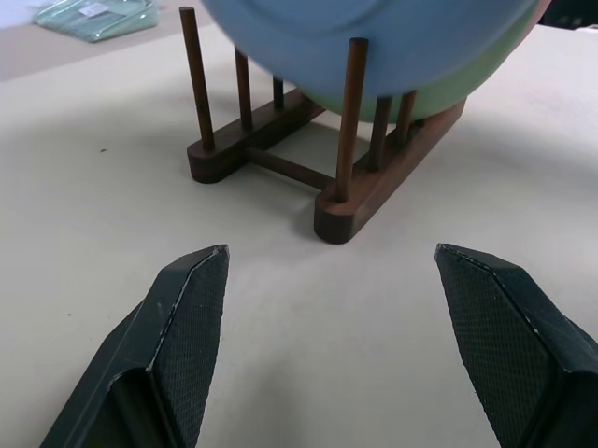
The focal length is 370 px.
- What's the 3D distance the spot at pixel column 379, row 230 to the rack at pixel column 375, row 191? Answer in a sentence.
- As the crow flies, the spot at pixel column 379, row 230 to the rack at pixel column 375, row 191 is 0.022 m.
